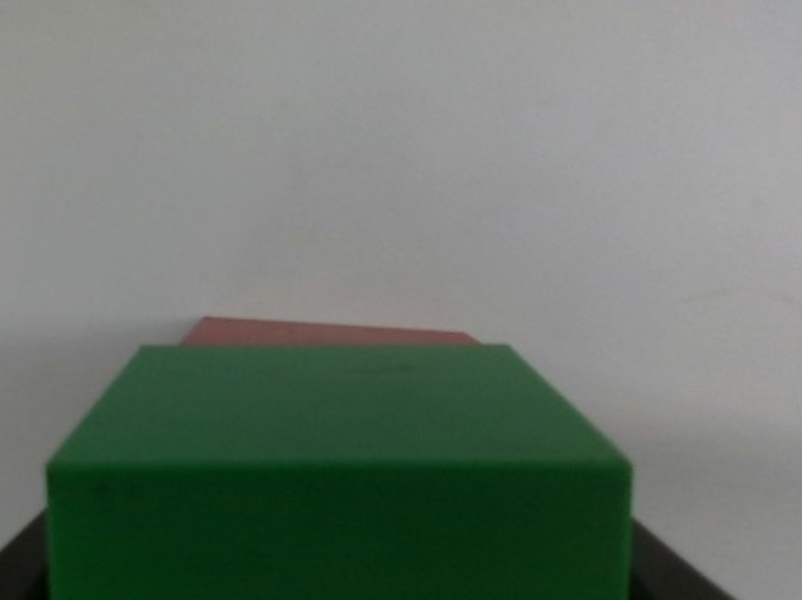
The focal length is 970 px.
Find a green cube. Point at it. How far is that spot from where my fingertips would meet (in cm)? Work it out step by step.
Where the fingertips would meet: pixel (341, 566), depth ~ 11.9 cm
Green cube: pixel (342, 511), depth ~ 8.5 cm
Ahead = object depth - fingertip depth = 8.5 - 11.9 = -3.4 cm
Right of the fingertips ~ -0.2 cm
Down from the fingertips ~ -1.4 cm
Distance = sqrt(ahead**2 + right**2 + down**2) = sqrt((-3.4)**2 + (-0.2)**2 + (-1.4)**2) = 3.7 cm
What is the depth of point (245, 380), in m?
0.122
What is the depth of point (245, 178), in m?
0.170
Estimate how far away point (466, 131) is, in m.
0.172
